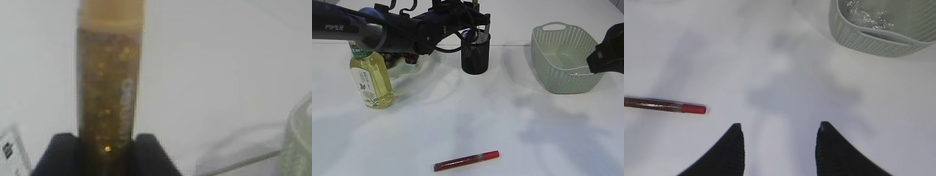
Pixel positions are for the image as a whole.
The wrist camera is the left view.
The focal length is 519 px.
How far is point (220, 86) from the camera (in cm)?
49.2
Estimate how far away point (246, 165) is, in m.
0.403
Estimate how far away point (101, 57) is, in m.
0.105
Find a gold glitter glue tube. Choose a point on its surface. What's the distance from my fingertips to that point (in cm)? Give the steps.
Where the fingertips would meet: pixel (104, 170), depth ≈ 12.0 cm
Gold glitter glue tube: pixel (112, 71), depth ≈ 10.6 cm
Ahead = object depth - fingertip depth = 10.6 - 12.0 = -1.4 cm
Right of the fingertips ≈ 0.1 cm
Down from the fingertips ≈ -2.4 cm
Distance = √(ahead² + right² + down²) = √((-1.4)² + 0.1² + (-2.4)²) = 2.8 cm
